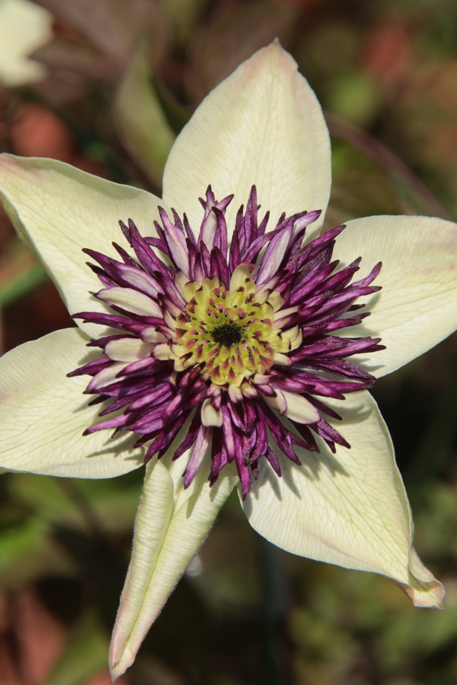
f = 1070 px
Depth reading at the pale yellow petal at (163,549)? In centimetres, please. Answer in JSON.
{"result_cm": 13.4}

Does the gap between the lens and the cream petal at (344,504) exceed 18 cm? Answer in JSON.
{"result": false}

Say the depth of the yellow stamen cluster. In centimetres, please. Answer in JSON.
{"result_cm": 14.4}

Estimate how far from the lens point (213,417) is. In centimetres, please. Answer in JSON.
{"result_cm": 13.5}

